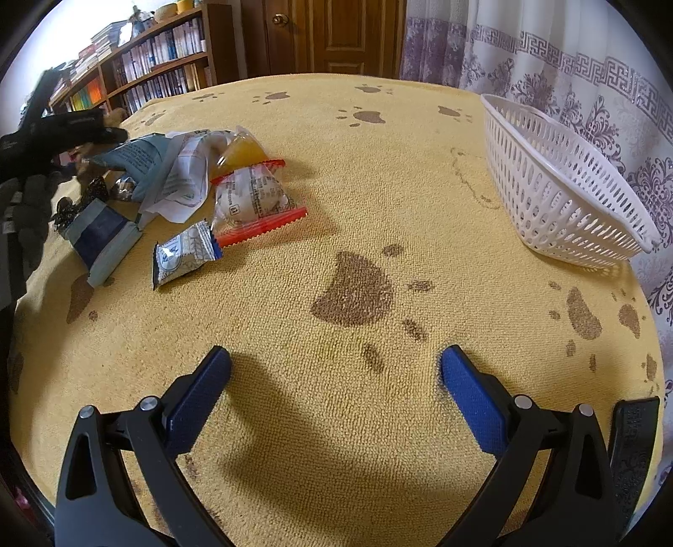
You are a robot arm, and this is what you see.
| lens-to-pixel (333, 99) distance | 0.31 meters |
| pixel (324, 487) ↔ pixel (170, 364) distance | 0.10 meters |
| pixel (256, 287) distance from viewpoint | 0.14 meters |
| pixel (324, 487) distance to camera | 0.08 meters |
